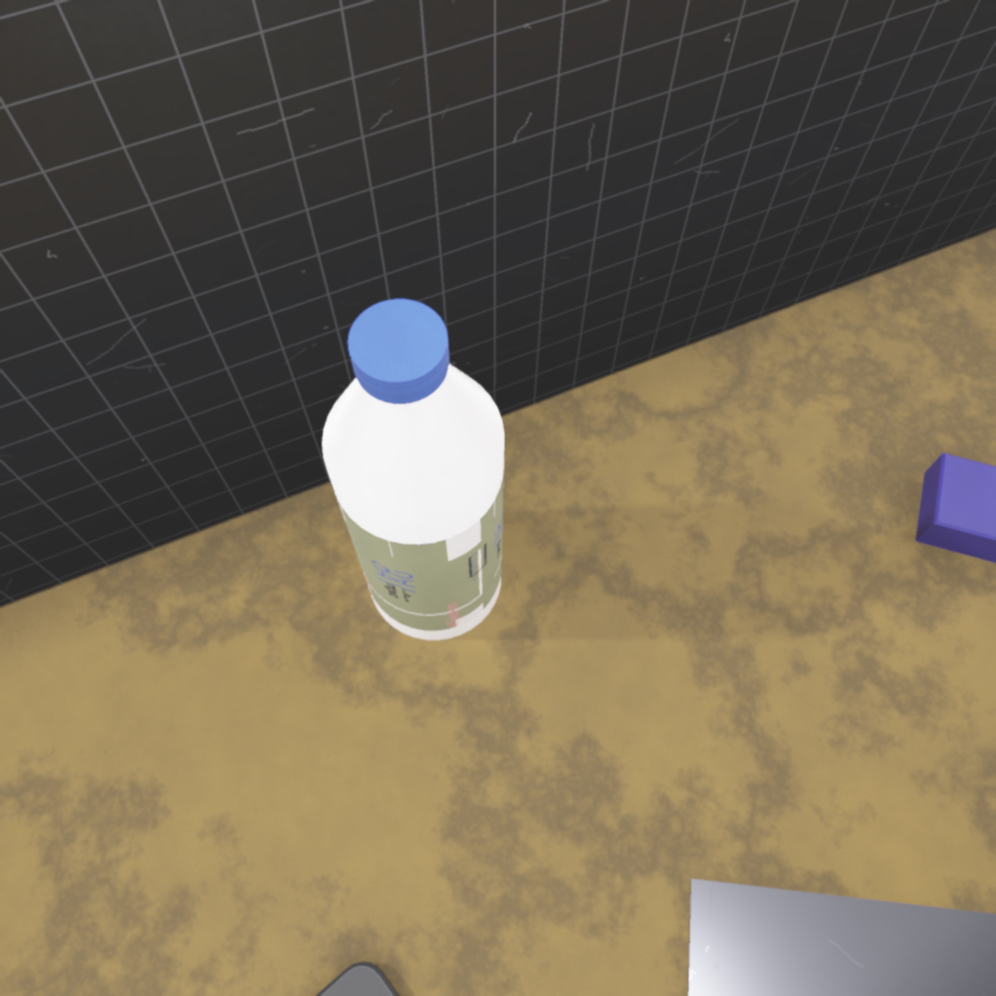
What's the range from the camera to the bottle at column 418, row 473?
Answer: Roughly 318 millimeters.
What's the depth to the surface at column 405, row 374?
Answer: Roughly 283 millimeters.
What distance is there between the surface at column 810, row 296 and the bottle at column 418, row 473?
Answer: Roughly 592 millimeters.
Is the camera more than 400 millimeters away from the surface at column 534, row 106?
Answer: Yes.
